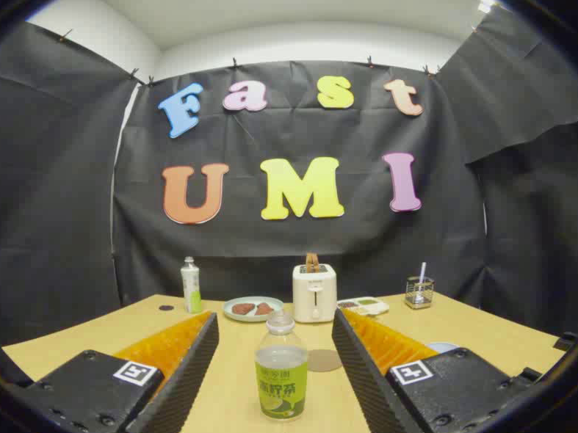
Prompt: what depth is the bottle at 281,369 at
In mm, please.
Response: 191

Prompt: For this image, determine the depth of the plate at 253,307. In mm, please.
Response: 700

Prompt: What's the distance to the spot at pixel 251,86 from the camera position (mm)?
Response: 982

